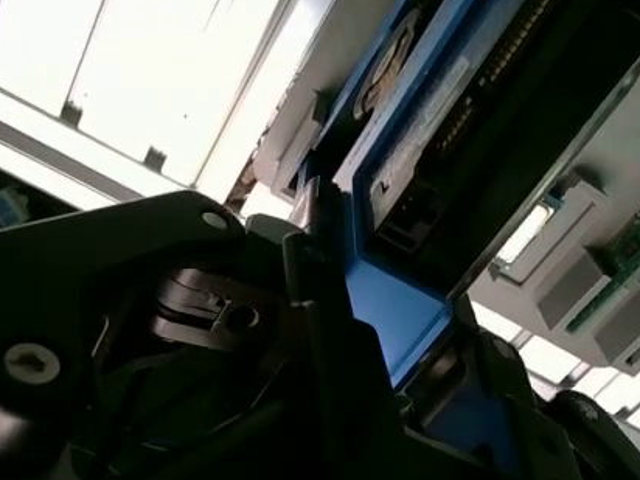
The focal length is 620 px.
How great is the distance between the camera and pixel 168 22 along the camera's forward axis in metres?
0.251

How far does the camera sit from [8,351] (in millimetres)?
67

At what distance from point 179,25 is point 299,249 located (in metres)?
0.169

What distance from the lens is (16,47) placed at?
25.7 cm

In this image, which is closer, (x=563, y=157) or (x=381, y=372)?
(x=381, y=372)

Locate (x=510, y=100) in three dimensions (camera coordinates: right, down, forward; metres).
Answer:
(0.036, -0.026, 0.119)

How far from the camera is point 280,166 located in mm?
262

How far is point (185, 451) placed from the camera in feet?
0.235

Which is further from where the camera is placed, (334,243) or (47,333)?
(334,243)

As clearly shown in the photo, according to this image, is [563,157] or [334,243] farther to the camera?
[334,243]

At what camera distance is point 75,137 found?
0.273 m

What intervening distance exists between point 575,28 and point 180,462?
99 mm

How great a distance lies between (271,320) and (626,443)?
2.80 inches

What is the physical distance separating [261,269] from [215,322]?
0.014m

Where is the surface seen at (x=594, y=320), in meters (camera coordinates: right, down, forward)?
(0.130, 0.038, 0.289)

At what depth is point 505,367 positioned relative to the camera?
118 mm

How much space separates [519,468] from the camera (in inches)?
3.38

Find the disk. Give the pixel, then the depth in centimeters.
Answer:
(474, 87), 12.1 centimeters
